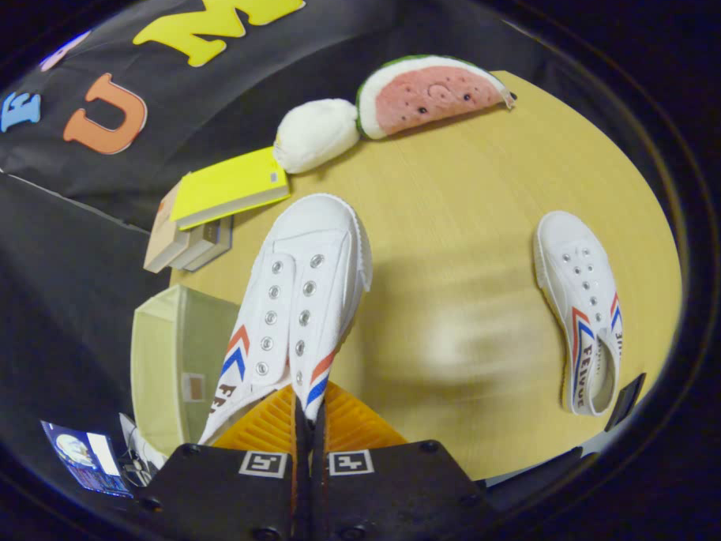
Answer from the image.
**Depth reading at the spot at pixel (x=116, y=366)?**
Approx. 53.4 centimetres.

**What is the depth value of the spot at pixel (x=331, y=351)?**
Approx. 11.2 centimetres.

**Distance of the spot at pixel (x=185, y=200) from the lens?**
Approx. 42.7 centimetres.

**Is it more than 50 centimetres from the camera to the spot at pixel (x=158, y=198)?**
Yes.

